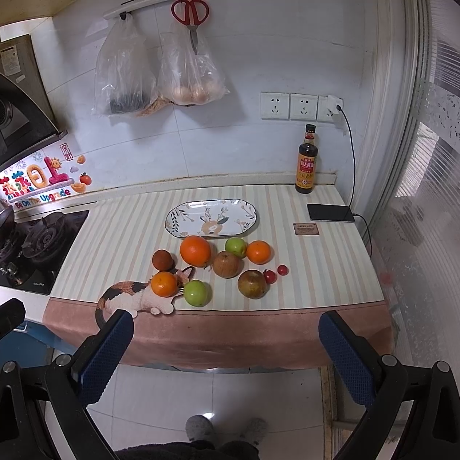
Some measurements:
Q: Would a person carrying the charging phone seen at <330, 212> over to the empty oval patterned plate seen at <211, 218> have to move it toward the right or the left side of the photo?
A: Left.
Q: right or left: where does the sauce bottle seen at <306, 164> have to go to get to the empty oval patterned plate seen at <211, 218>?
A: Left.
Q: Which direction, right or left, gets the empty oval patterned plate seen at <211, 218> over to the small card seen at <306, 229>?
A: Right.
